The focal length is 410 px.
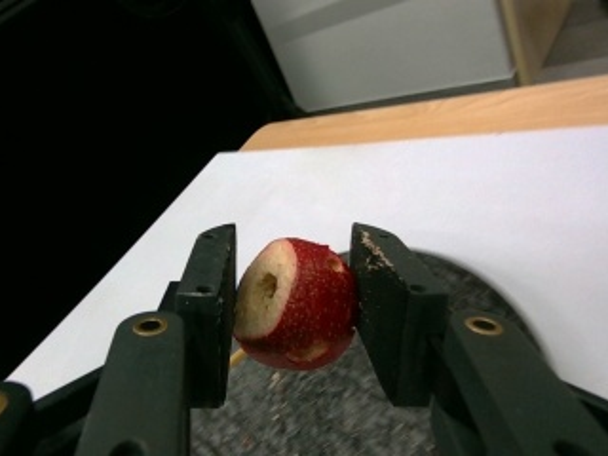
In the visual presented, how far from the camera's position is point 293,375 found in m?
0.27

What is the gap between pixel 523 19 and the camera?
4.612 ft

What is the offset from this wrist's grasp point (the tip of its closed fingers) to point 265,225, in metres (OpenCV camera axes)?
(-0.040, -0.009, 0.318)

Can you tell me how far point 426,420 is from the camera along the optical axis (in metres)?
0.21

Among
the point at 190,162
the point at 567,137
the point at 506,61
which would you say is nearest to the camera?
the point at 567,137

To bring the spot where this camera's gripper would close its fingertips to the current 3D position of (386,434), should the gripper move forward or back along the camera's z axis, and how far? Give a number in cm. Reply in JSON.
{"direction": "forward", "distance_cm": 10.0}

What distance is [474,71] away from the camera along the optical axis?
1.53m

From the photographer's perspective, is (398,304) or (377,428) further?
(377,428)

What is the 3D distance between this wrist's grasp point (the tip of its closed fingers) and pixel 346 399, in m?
0.16

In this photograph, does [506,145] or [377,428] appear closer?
[377,428]

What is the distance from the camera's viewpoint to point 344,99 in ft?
6.09

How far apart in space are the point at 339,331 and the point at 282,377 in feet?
0.64

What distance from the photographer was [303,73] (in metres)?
1.86

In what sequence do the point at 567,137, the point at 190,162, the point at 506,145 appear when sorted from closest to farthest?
1. the point at 567,137
2. the point at 506,145
3. the point at 190,162

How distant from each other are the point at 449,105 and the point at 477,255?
0.22 meters

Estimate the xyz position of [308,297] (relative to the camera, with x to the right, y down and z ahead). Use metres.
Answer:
(0.001, 0.014, 0.086)

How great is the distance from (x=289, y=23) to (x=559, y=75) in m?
1.01

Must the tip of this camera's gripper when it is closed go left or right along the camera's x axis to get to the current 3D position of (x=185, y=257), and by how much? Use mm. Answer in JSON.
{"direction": "left", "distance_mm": 134}

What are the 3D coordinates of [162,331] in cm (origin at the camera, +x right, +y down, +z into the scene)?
(-2.2, 1.6, 6.1)

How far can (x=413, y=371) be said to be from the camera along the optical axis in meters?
0.07

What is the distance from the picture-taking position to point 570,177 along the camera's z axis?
11.24 inches

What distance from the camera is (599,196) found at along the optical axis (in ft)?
0.87

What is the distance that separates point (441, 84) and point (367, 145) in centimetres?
134.0

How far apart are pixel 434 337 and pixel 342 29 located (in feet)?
5.83

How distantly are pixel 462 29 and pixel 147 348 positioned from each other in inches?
65.33

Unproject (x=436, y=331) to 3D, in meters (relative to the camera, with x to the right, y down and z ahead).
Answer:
(0.022, 0.018, 0.072)

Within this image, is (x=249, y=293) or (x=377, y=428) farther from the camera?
(x=377, y=428)
